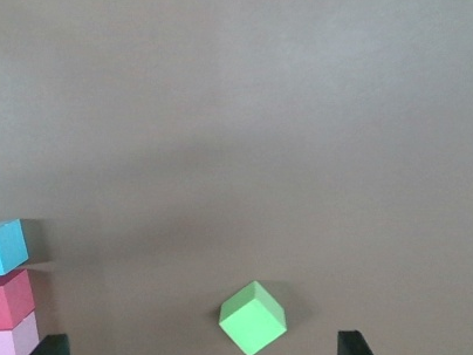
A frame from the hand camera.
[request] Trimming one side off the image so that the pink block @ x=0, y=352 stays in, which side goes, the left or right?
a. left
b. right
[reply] b
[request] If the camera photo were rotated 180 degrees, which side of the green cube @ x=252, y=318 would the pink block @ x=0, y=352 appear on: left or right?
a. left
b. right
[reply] b
